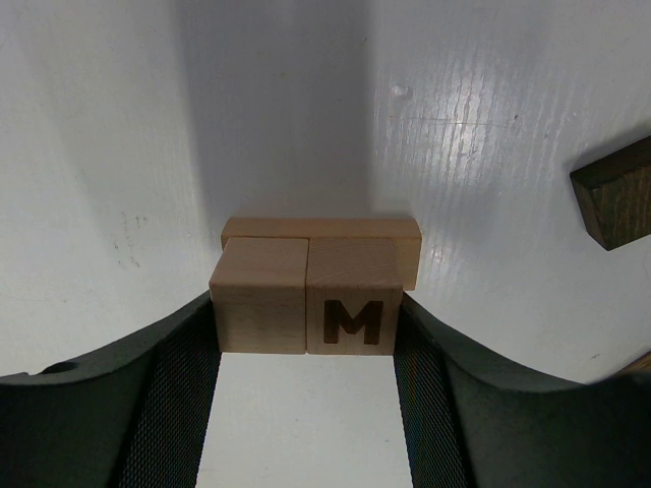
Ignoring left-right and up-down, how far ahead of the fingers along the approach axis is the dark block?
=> 1.9 centimeters
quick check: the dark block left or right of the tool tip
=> Right
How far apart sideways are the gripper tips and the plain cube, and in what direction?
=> Left: 1.4 centimeters
